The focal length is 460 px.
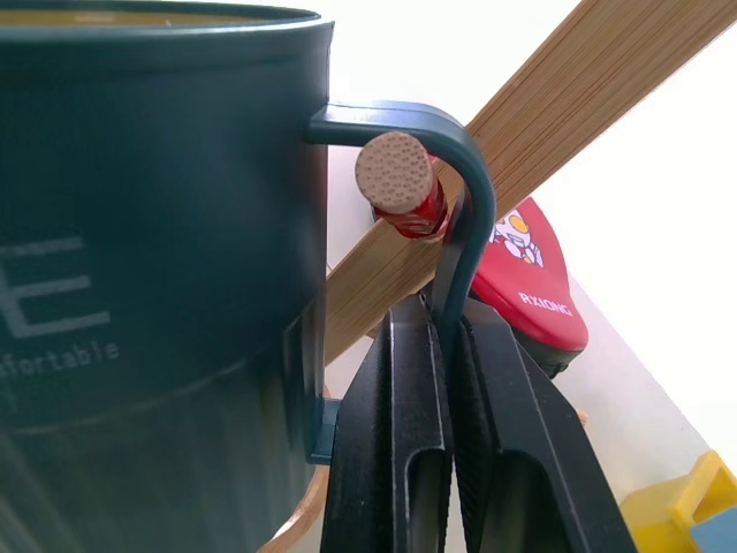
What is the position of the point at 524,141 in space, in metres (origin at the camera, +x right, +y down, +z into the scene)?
(0.040, -0.034, 0.113)

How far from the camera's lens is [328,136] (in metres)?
0.066

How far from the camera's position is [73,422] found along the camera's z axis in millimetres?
66

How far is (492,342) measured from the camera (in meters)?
0.073

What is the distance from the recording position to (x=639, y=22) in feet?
0.309

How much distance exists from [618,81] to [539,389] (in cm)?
7.7

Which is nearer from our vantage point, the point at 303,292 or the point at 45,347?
the point at 45,347

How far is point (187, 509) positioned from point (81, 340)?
4.5cm

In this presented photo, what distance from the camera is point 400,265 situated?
0.131 metres

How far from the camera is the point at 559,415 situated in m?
0.063

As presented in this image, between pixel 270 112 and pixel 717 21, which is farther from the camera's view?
pixel 717 21

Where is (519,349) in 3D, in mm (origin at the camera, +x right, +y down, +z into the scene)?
(26, 12, 75)

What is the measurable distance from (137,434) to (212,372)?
15 mm

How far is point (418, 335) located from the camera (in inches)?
2.97

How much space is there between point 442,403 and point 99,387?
0.049 m

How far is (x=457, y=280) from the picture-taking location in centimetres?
7.3

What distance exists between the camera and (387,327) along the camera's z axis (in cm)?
8.0

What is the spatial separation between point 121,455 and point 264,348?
28 mm

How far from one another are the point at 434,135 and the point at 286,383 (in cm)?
5.3

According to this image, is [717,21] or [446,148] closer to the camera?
[446,148]

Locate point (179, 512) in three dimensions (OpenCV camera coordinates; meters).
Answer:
(-0.035, 0.045, 0.086)
